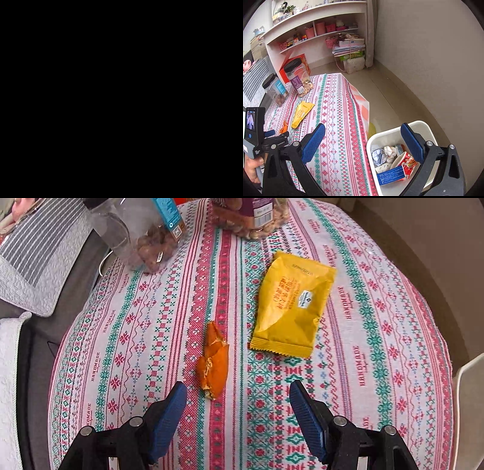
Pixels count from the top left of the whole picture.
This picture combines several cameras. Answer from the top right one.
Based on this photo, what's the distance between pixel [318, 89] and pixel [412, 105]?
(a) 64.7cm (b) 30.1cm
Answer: a
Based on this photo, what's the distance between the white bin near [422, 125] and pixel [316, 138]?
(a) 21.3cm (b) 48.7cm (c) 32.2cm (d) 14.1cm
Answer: c
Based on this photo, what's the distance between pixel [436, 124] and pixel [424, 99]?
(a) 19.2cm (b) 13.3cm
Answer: a
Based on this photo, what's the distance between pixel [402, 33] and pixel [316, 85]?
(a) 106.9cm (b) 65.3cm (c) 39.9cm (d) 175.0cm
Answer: b
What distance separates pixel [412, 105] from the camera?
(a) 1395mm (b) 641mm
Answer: b
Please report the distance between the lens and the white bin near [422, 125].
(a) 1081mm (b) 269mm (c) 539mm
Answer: b
